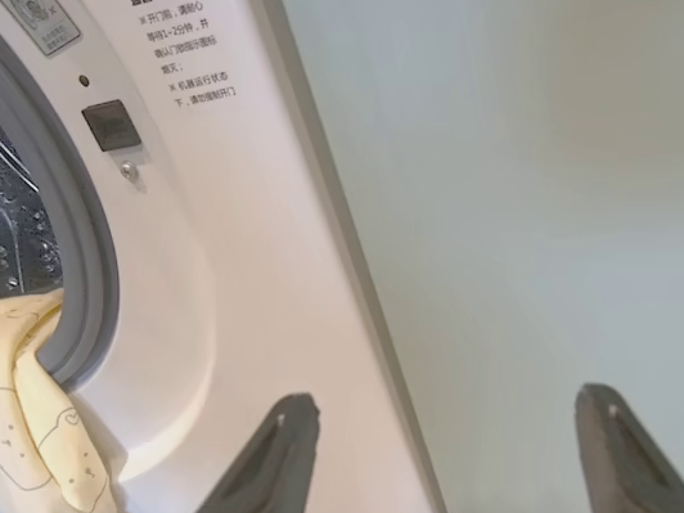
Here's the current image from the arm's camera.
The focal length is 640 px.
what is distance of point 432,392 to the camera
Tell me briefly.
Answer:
Seen from the camera, point 432,392 lies at a depth of 34.8 cm.
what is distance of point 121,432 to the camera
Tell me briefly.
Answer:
Seen from the camera, point 121,432 lies at a depth of 47.7 cm.
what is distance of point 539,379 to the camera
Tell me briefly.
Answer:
Seen from the camera, point 539,379 lies at a depth of 32.3 cm.
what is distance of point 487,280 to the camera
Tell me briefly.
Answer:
Seen from the camera, point 487,280 lies at a depth of 29.9 cm.
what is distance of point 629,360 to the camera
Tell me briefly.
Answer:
Seen from the camera, point 629,360 lies at a depth of 30.0 cm.
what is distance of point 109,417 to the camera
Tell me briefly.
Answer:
Seen from the camera, point 109,417 lies at a depth of 47.1 cm.
